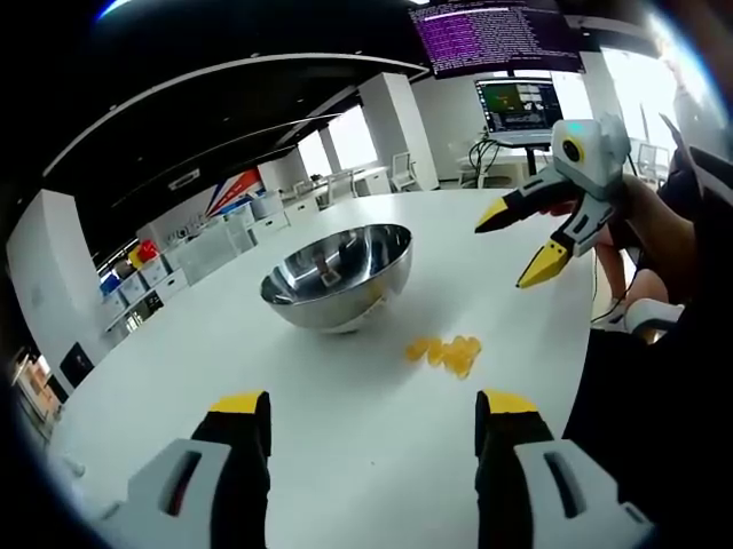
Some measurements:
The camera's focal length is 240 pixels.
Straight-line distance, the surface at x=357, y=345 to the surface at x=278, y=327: 0.16 m.
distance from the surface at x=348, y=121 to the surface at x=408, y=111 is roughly 1.81 m
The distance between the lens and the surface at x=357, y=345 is 0.28 m.
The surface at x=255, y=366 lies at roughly 0.29 m from the camera.
